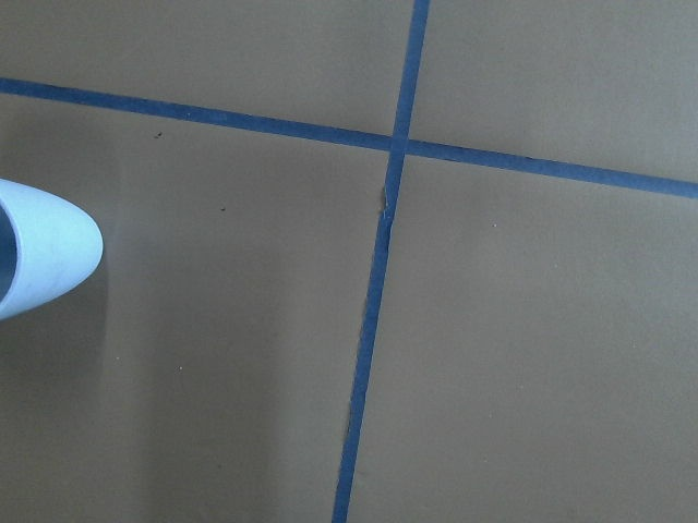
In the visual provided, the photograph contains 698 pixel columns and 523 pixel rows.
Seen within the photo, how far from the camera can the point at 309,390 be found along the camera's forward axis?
34.5 centimetres

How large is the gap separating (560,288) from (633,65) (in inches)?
6.12

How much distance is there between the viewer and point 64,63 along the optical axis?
332 millimetres

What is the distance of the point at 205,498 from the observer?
13.72 inches

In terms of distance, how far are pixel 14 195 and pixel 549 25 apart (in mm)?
331

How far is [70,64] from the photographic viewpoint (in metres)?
0.332

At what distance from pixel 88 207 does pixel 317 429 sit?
0.707 ft

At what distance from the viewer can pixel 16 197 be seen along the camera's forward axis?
9.56 inches

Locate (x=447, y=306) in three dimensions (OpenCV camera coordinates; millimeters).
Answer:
(66, 32, 342)

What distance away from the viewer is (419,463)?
0.347m

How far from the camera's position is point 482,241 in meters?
0.340

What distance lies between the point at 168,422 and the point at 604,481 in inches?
11.96

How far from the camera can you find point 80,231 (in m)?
0.297

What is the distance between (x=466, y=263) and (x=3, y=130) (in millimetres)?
321

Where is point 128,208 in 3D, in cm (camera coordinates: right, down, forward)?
(-14.9, -3.4, 33.7)

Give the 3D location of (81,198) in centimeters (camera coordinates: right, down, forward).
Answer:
(-18.0, -4.1, 33.7)

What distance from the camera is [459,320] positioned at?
13.48 inches

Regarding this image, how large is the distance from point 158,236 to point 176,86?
0.329 ft
